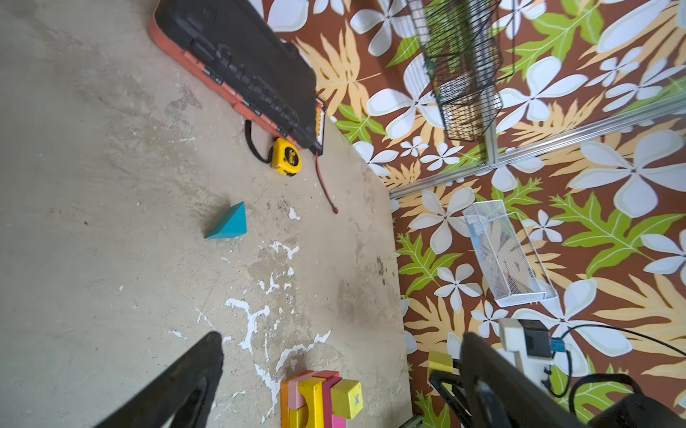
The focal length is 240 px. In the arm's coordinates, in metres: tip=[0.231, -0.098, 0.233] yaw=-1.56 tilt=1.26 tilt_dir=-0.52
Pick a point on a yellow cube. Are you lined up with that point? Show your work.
Yellow cube: at (346, 391)
Going straight down, the gripper lands at: (106, 353)
Gap right in the image ~ 0.222 m
Gap up in the image ~ -0.042 m
Image right, in the arm's axes = (cos(yaw), sin(yaw)) = (cos(-1.56), sin(-1.56)) = (0.011, -1.000)
Image up, in the arm's axes = (-sin(yaw), cos(yaw)) = (1.000, 0.011)
Move = gap right * image right + gap up * image up = 0.222 * (0.011, -1.000) + (-0.042) * (1.000, 0.011) = (-0.040, -0.222) m
Goal = tip + move = (0.231, -0.098) + (-0.040, -0.222) = (0.191, -0.320) m
Length of the move = sqrt((-0.040)**2 + (-0.222)**2) = 0.226 m
Lined up (within 0.02 m)? 0.226 >= 0.02, so no
